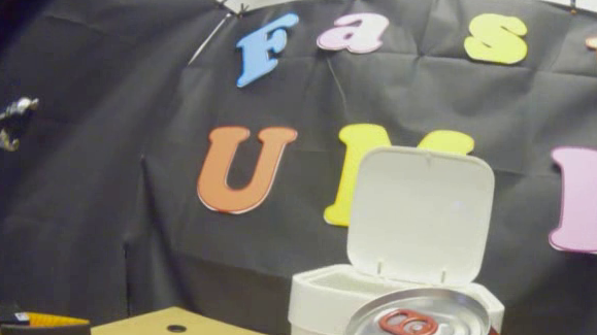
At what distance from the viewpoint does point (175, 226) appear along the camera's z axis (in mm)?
1003

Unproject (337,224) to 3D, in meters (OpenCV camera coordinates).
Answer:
(0.097, 0.159, 0.805)

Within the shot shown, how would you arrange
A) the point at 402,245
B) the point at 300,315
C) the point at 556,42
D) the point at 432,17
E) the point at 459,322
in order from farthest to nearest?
the point at 432,17, the point at 556,42, the point at 402,245, the point at 300,315, the point at 459,322

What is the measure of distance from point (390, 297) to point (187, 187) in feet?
3.274

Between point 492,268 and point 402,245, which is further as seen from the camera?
point 492,268

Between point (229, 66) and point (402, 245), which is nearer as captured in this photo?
point (402, 245)

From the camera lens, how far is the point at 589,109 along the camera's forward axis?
61.8cm

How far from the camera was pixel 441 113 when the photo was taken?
2.614 feet

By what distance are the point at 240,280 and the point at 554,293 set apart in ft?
2.647

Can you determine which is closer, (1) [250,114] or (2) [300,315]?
(2) [300,315]

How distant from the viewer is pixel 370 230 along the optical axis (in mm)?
426

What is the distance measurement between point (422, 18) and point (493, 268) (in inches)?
36.40

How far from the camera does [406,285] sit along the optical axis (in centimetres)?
37.8

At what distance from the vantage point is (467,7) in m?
0.918

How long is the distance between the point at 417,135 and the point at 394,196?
1.399 feet

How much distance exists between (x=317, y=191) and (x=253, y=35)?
793 millimetres

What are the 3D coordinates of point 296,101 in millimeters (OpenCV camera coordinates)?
(-19, -222, 982)

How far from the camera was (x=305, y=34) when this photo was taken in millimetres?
1098

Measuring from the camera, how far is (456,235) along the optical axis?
380 millimetres

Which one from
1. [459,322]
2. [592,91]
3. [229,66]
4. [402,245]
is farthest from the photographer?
[229,66]

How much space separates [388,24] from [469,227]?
0.896 metres

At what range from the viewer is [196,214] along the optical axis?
3.222 ft

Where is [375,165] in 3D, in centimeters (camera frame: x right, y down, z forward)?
(10.4, -0.3, 44.3)
